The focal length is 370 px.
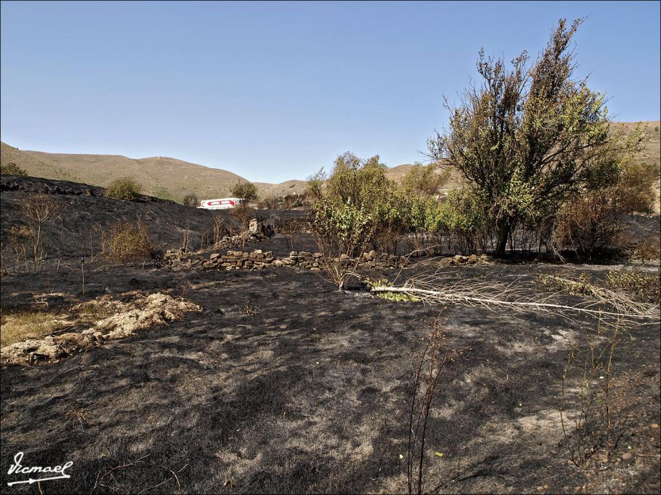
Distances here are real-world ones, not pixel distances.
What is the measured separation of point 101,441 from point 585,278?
775cm

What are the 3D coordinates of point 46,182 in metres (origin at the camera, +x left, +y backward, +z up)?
(13.24, -17.20, 3.05)

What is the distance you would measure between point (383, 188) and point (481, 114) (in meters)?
4.90

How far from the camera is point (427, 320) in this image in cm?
535

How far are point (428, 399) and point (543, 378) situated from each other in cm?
247

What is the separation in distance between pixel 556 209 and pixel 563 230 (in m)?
0.70

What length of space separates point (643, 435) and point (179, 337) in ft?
16.9

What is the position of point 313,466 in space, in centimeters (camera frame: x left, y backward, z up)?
(13, -276, -164)

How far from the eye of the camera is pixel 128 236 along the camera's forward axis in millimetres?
11547

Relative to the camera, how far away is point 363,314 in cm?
603

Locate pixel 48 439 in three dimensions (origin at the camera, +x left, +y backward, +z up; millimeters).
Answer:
(2469, -3230, -1679)

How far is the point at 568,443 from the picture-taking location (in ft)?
7.85

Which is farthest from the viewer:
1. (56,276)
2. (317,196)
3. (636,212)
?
(636,212)

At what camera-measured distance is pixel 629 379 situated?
9.87 feet

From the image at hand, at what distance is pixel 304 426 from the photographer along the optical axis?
3227mm

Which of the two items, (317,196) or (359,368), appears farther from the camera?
(317,196)

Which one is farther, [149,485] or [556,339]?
[556,339]

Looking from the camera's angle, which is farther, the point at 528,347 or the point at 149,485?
the point at 528,347

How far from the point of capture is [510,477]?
2.23m

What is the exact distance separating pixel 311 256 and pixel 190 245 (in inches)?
256

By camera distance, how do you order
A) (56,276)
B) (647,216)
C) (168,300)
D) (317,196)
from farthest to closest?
(647,216) > (317,196) > (56,276) > (168,300)

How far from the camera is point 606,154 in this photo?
10.4 meters

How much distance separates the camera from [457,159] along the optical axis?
11352 millimetres
